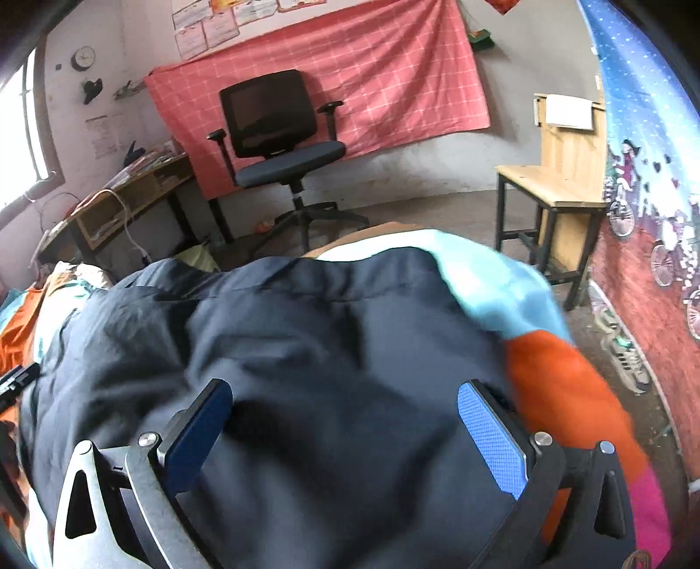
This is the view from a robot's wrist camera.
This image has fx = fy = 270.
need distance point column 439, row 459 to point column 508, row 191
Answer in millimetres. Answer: approx. 1882 millimetres
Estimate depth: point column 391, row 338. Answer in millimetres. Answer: approx. 139 millimetres
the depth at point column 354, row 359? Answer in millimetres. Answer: approx. 137 millimetres
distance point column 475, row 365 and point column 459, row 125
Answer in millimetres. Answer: approx. 1695 millimetres
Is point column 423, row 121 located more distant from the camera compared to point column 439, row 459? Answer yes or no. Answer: yes
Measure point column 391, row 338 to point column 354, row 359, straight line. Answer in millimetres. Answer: approx. 22 millimetres
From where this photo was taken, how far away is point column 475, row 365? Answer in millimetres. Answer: approx. 116 millimetres
